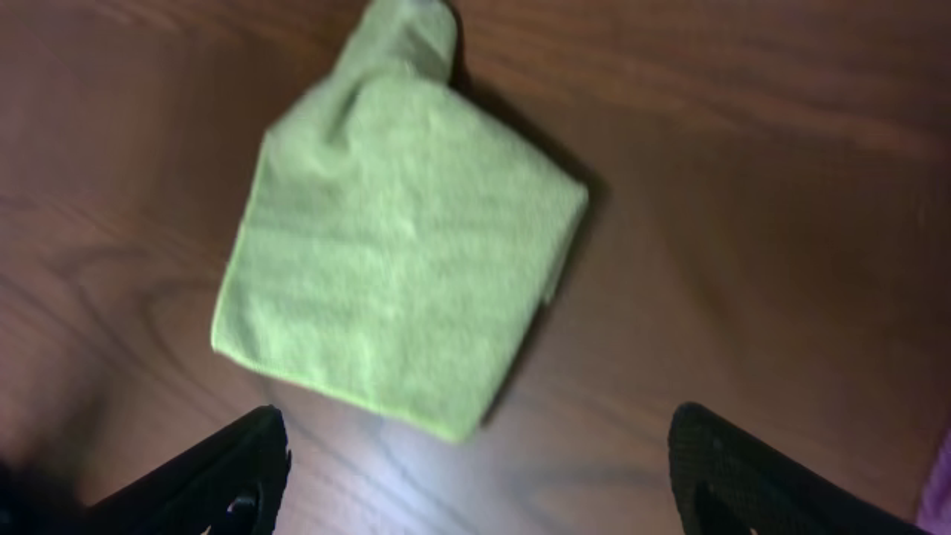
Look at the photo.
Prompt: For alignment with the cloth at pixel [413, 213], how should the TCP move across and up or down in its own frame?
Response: left 3.5 cm, then down 2.0 cm

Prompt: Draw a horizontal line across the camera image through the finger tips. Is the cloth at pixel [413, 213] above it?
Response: yes

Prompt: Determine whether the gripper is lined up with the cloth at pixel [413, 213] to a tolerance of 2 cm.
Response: no

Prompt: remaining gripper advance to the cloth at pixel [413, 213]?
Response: roughly 20.3 cm

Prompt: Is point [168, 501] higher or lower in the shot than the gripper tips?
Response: lower

